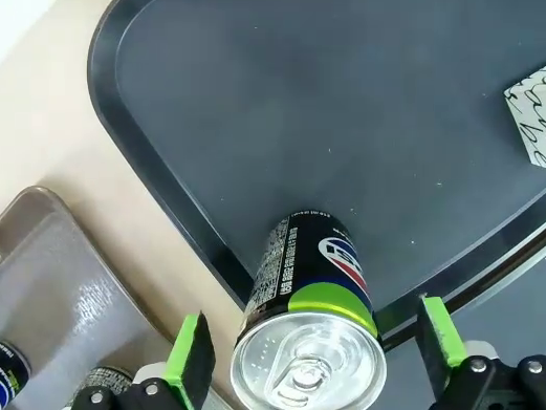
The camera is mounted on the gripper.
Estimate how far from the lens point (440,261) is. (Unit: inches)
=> 8.8 inches
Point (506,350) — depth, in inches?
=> 9.4 inches
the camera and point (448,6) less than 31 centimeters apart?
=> Yep
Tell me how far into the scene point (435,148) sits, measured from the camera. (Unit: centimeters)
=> 20.5 centimeters
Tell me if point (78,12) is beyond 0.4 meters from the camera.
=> Nope
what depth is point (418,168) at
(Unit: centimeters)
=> 20.9 centimeters
